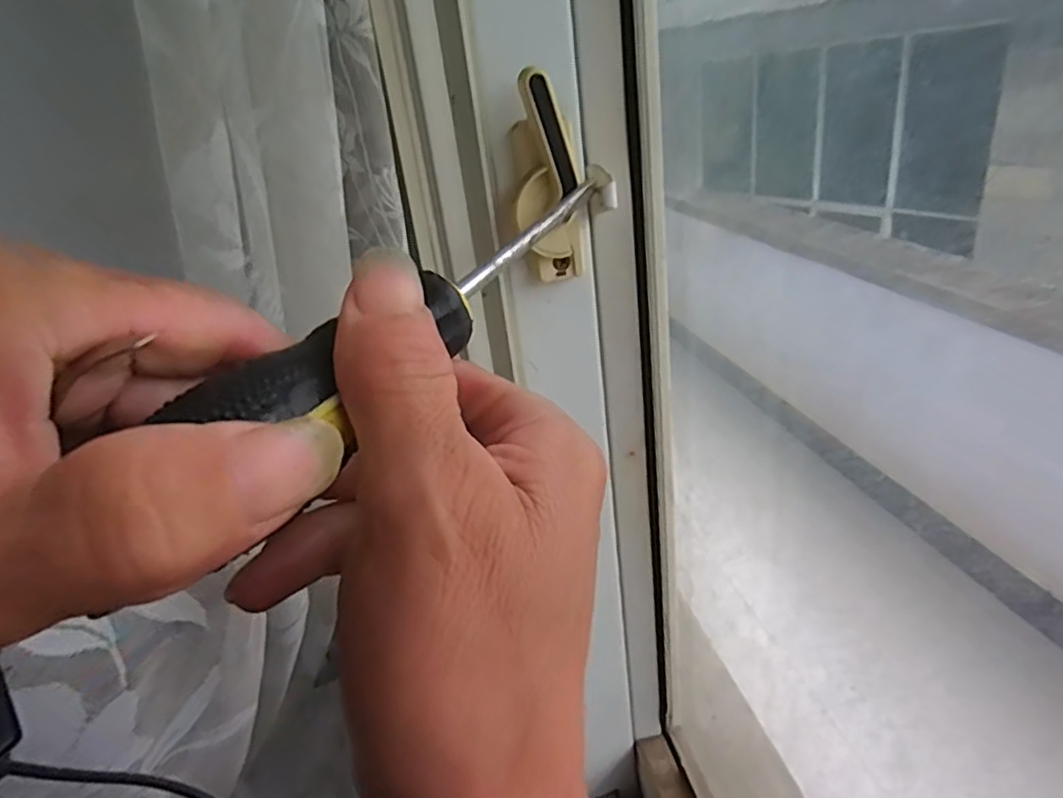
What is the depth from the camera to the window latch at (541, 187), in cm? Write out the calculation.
Opposite edges: (541, 70), (547, 282)
Actual size across the view ~ 8.1 cm
Apparent size = sqrt((547 - 541)**2 + (282 - 70)**2) = 212 px
Focal length ~ 660 px
Depth = focal length * actual size / apparent size = 660 * 8.1 / 212 = 25.2 cm
